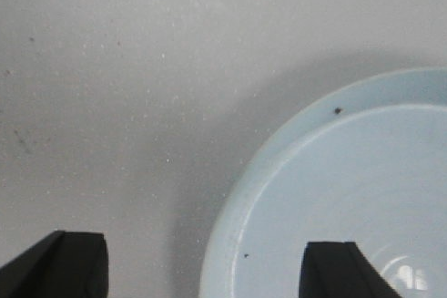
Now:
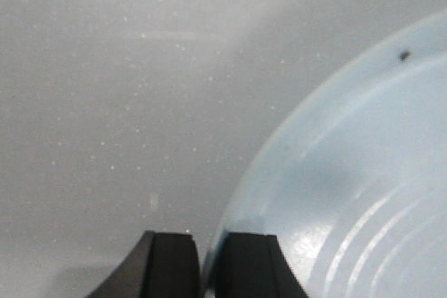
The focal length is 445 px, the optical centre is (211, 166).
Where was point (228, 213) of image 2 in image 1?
[214, 214]
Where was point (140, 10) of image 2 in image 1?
[155, 77]
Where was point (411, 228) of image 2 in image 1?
[346, 223]
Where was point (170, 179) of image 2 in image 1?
[174, 189]
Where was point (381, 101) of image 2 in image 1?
[317, 134]
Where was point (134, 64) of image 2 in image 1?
[150, 111]
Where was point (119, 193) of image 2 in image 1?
[139, 199]
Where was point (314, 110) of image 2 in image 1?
[272, 141]
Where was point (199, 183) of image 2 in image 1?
[194, 191]
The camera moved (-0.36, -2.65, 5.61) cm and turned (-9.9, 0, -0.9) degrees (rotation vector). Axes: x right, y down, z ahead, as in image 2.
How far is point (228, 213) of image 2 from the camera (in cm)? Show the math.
Same point in image 1: (214, 214)
Lens distortion: small
Corrected for the turn = (214, 214) rotated by (9.9, 0, 0.9) degrees = (214, 137)
Parallax in y = 137 - 213 = -76 px
Pixels from centre = 137 - 166 = -29 px
Depth = (focal length · move down - pixels from centre · move ahead) / parallax = (445 · (-2.65) - (-29) · 5.61) / (-76) = (-1179.25 - (-162.69)) / (-76) = -1016.56 / (-76) = 13.4 cm
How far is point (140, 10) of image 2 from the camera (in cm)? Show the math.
Same point in image 1: (155, 77)
Lens distortion: small
Corrected for the turn = (155, 77) rotated by (9.9, 0, 0.9) degrees = (154, -8)
Parallax in y = -8 - 10 = -18 px
Pixels from centre = -8 - 166 = -174 px
Depth = (focal length · move down - pixels from centre · move ahead) / parallax = (445 · (-2.65) - (-174) · 5.61) / (-18) = (-1179.25 - (-976.14)) / (-18) = -203.11 / (-18) = 11.3 cm
